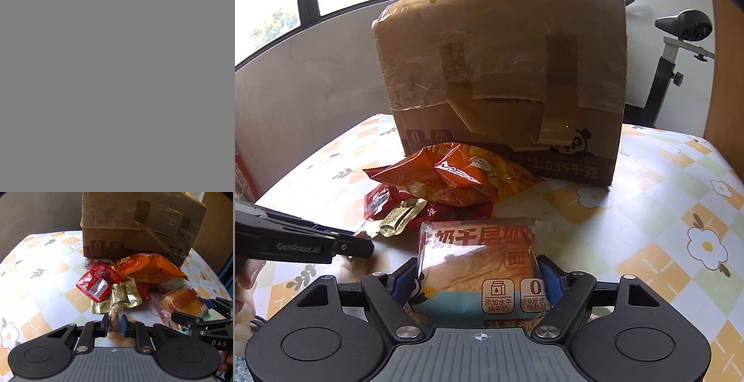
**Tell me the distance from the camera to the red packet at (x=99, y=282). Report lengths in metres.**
The depth is 0.195 m.

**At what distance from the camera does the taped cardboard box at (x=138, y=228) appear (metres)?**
I'd say 0.196 m.

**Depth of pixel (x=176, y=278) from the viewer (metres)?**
Approximately 0.259 m.

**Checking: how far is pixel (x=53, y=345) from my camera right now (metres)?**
Roughly 0.059 m.

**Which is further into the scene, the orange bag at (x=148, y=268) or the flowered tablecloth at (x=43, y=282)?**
The flowered tablecloth is more distant.

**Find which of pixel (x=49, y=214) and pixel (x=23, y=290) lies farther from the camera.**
Pixel (x=49, y=214) is the farther one.

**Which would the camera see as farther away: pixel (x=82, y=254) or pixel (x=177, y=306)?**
It would be pixel (x=82, y=254).

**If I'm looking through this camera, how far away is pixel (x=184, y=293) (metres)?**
The depth is 0.178 m.

